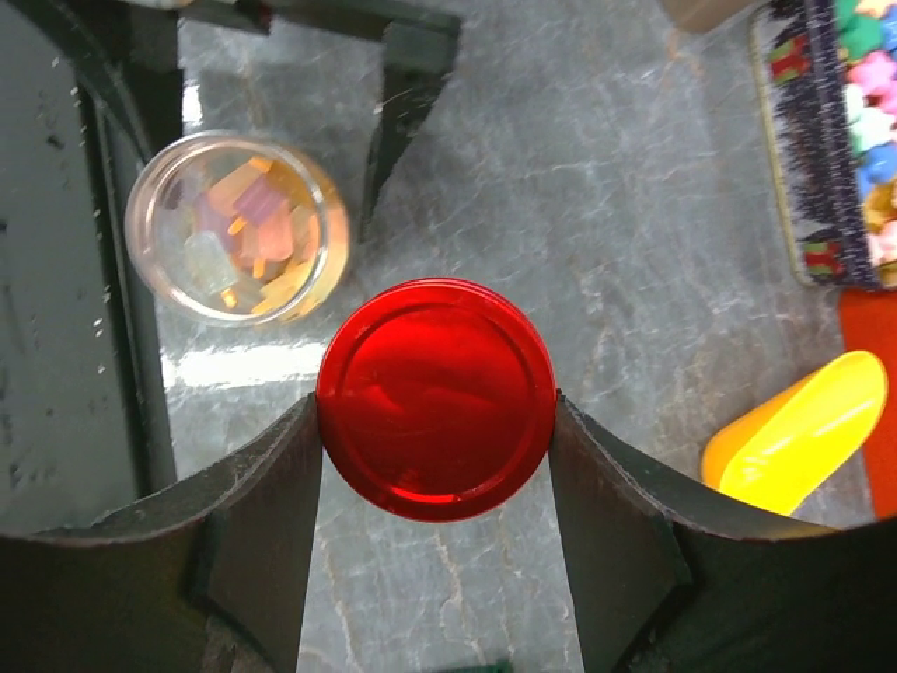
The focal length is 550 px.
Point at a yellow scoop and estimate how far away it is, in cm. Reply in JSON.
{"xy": [767, 459], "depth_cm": 30.5}
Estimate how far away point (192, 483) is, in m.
0.093
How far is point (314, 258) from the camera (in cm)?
18.9
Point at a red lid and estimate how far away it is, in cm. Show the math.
Position in the image: (437, 396)
Opposite edges: (436, 279), (436, 520)
Size in the image = 520 - 279 = 241 px
Actual size ≈ 6.4 cm
Depth = focal length * actual size / size in the image = 550 * 6.4 / 241 = 14.6 cm
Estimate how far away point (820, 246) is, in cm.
31.0
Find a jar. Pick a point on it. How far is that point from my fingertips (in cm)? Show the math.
Where the fingertips would meet: pixel (438, 414), depth ≈ 14.9 cm
Jar: pixel (238, 223), depth ≈ 18.8 cm
Ahead = object depth - fingertip depth = 18.8 - 14.9 = 3.9 cm
Right of the fingertips ≈ -6.9 cm
Down from the fingertips ≈ -6.0 cm
Total distance = sqrt(ahead^2 + right^2 + down^2) = sqrt(3.9^2 + (-6.9)^2 + (-6.0)^2) = 9.9 cm
